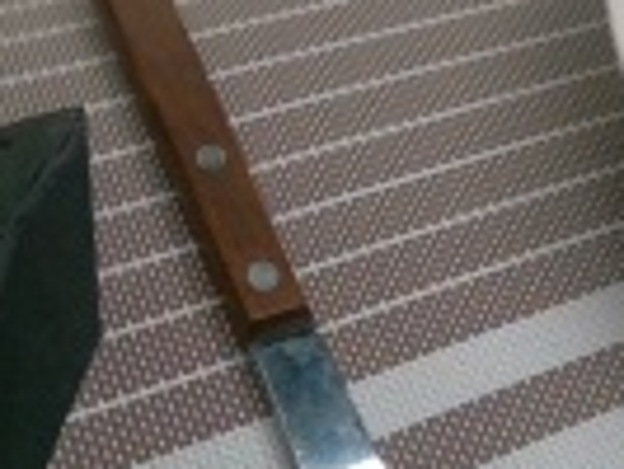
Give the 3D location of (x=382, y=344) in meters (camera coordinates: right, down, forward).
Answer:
(0.013, 0.021, 0.196)

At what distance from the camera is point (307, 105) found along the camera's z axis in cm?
22.4

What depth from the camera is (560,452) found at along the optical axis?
189mm

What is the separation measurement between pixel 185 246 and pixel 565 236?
7.9 cm

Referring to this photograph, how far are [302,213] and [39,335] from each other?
0.126 metres

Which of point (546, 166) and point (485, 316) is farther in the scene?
point (546, 166)

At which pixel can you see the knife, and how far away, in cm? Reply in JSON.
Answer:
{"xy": [260, 283], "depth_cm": 18.8}

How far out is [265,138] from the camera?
8.60 inches

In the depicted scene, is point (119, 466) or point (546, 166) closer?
point (119, 466)

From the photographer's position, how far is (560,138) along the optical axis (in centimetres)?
22.7

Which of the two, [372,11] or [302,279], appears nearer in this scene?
[302,279]

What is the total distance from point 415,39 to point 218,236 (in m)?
0.077

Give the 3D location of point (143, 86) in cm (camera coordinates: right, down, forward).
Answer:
(-3.6, -3.1, 21.3)

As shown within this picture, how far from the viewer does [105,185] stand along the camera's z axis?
207 millimetres

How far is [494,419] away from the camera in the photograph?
19.0cm

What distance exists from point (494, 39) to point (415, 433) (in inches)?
4.00

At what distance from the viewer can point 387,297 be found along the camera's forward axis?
20.1cm

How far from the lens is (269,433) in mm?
184
